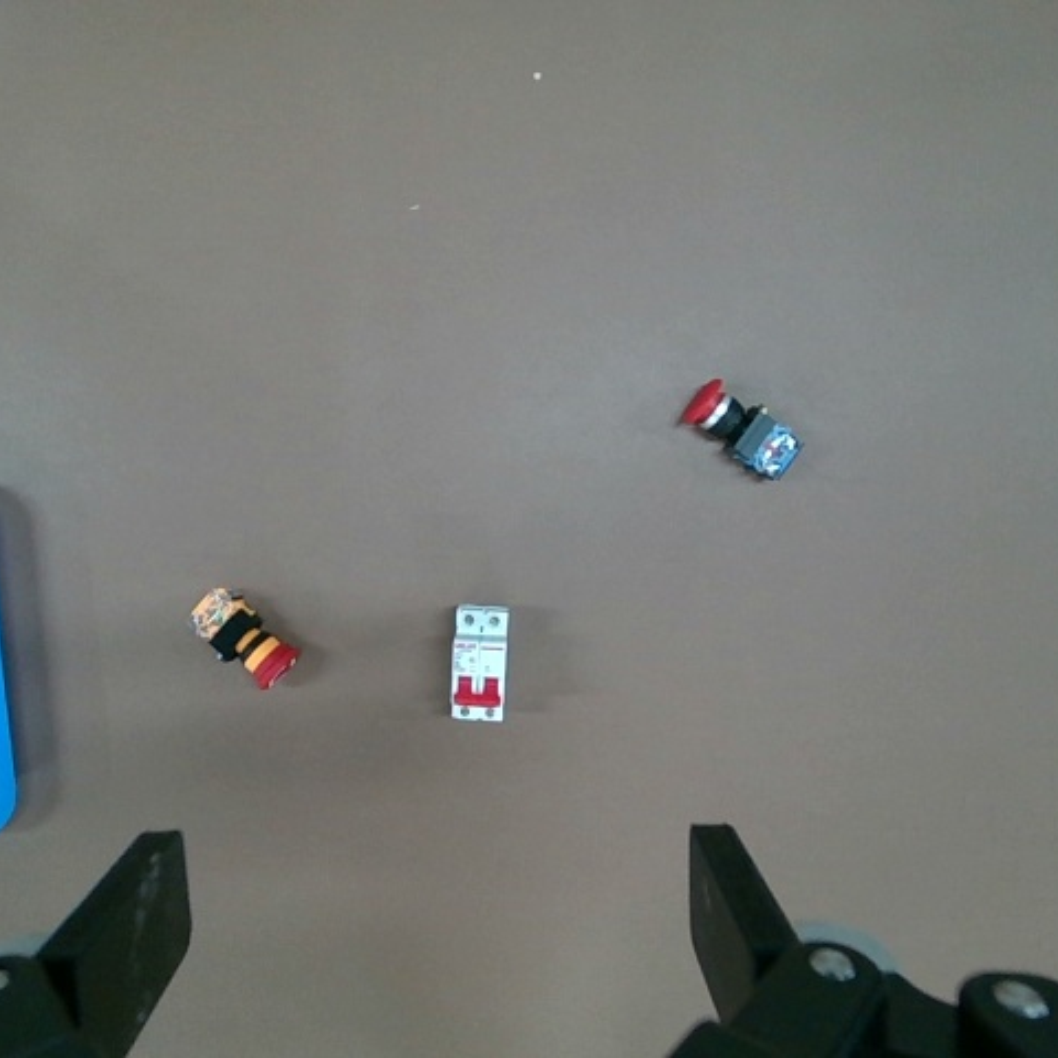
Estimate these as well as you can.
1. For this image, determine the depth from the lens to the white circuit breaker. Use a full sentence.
By my estimate, the white circuit breaker is 57.5 cm from the camera.
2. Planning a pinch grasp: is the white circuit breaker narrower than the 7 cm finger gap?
yes
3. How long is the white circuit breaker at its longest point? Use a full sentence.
Measured end to end, the white circuit breaker is approximately 7.8 cm.
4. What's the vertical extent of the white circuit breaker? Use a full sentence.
As it sits, the white circuit breaker is 6.6 cm tall.
